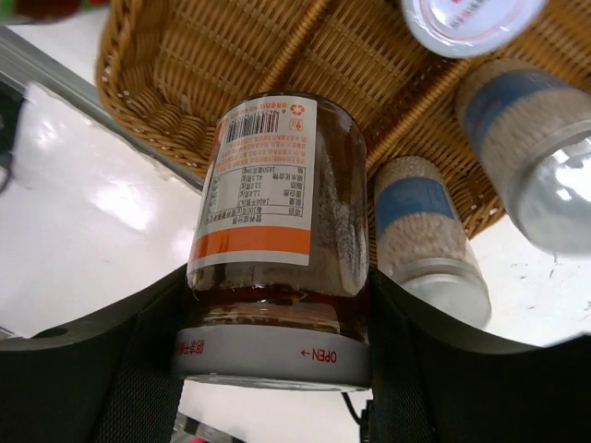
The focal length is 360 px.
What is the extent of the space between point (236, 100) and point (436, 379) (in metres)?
0.28

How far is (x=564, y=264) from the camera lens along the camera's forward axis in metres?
0.36

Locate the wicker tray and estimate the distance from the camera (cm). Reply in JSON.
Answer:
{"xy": [176, 83], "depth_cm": 29.3}

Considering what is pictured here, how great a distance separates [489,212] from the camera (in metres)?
0.27

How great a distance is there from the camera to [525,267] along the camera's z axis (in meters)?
0.37

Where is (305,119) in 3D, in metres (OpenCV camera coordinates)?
(0.003, -0.035, 0.119)

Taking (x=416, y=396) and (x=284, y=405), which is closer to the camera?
(x=416, y=396)

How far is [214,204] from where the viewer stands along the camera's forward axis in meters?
0.11

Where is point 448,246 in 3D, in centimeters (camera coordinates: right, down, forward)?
(8.6, 1.1, 20.3)

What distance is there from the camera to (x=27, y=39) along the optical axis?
0.981 feet

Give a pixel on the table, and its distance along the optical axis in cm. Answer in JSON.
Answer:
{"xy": [121, 202], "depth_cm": 38.9}

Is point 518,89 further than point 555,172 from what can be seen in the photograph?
Yes

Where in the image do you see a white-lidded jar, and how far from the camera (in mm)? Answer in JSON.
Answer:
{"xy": [277, 202], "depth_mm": 102}

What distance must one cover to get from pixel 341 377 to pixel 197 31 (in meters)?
0.27

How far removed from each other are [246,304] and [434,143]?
257 mm

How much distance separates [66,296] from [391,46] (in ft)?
1.75

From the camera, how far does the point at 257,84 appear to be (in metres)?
0.29

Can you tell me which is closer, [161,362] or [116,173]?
[161,362]

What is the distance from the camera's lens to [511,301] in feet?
1.31

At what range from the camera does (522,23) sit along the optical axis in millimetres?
157
